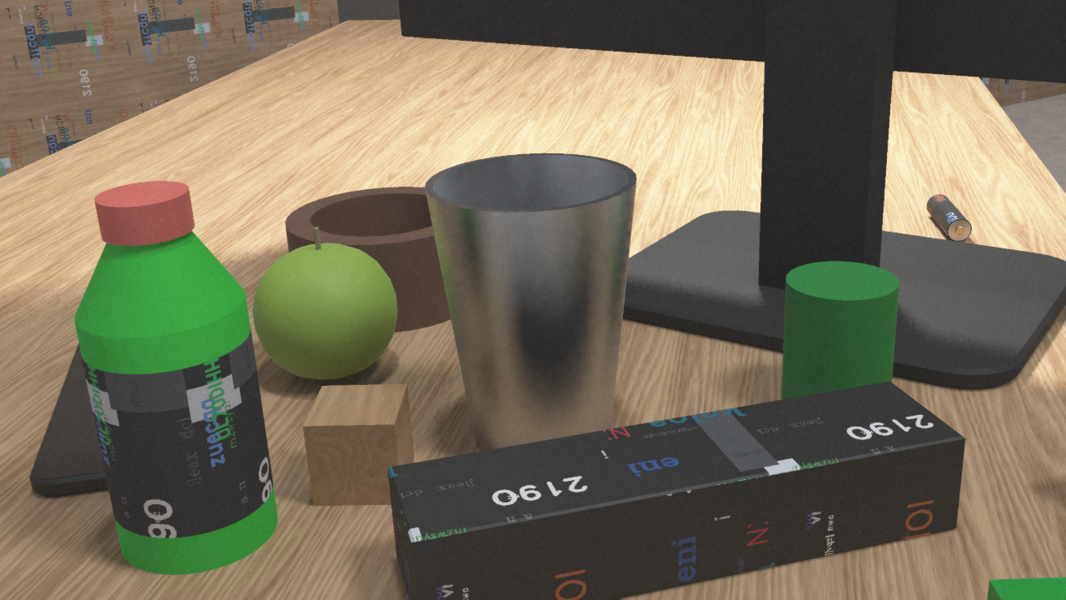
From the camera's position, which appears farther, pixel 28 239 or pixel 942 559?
pixel 28 239

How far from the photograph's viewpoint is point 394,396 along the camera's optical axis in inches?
17.88

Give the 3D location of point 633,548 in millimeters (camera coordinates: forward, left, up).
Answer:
(378, -32, -80)

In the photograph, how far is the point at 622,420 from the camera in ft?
1.641

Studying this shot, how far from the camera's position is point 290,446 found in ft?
1.614

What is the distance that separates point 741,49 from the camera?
60.3 centimetres

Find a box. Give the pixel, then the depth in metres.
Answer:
(676,499), 0.376 metres

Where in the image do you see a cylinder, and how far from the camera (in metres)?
(838, 327), 0.473 metres

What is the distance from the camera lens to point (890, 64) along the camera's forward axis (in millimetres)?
556

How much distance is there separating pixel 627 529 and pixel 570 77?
0.878m

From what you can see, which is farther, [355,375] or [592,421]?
[355,375]

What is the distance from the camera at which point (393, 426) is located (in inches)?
17.03

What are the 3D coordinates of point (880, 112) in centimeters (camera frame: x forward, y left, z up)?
(55.6, -16.5, 8.9)

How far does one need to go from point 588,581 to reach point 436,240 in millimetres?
144

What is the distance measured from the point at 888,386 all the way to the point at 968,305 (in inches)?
6.40

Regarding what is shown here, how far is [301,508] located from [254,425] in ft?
0.164

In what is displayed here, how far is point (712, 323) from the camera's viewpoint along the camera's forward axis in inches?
22.51

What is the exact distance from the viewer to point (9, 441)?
0.508 m

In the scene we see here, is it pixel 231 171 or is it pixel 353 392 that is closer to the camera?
pixel 353 392
